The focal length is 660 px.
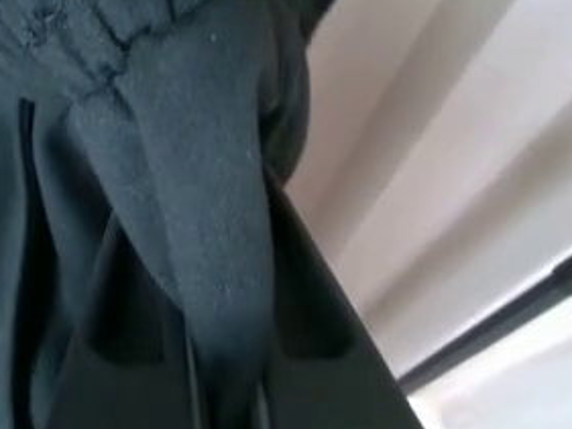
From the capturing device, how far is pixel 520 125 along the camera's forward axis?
780mm

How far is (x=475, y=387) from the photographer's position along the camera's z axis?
115.8 cm

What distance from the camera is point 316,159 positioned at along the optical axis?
3.264ft

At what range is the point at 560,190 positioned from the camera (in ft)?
2.519

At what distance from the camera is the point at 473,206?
2.995 feet

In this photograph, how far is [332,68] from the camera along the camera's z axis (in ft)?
2.757

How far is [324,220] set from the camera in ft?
3.526

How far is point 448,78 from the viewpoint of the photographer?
738mm
